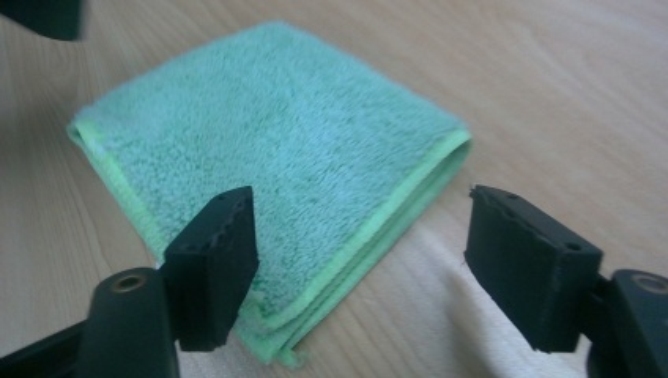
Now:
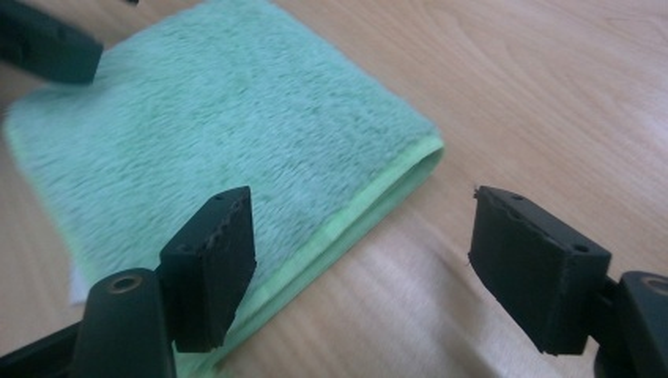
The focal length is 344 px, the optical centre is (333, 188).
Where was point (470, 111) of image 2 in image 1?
[542, 121]
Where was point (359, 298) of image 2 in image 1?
[429, 294]
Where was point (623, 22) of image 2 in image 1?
out of view
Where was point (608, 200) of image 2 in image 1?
out of view
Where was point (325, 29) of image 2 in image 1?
[397, 42]
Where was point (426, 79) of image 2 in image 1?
[497, 90]
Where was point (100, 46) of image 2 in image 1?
moved
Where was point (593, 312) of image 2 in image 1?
on the gripper
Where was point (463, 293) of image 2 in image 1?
hidden
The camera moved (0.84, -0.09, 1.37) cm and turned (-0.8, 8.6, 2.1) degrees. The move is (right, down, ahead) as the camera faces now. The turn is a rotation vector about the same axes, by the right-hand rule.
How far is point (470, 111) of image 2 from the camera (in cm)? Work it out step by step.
In image 1: (542, 121)
Lens distortion: small
Without the rotation = (542, 121) rotated by (0.8, -8.6, -2.1) degrees = (475, 115)
Parallax in x = 475 − 470 = 5 px, too small to triangulate
Estimated depth ≈ 15.2 cm
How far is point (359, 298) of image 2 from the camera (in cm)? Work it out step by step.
In image 1: (429, 294)
Lens distortion: small
Without the rotation = (429, 294) rotated by (0.8, -8.6, -2.1) degrees = (378, 283)
Parallax in x = 378 − 359 = 19 px
Pixels from centre = 378 − 333 = 45 px
Depth = (focal length × move right − pixels from centre × move ahead) / parallax = (344 × 0.84 − 45 × 1.37) / 19 = (288.96 − 61.65) / 19 = 227.31 / 19 = 12.0 cm
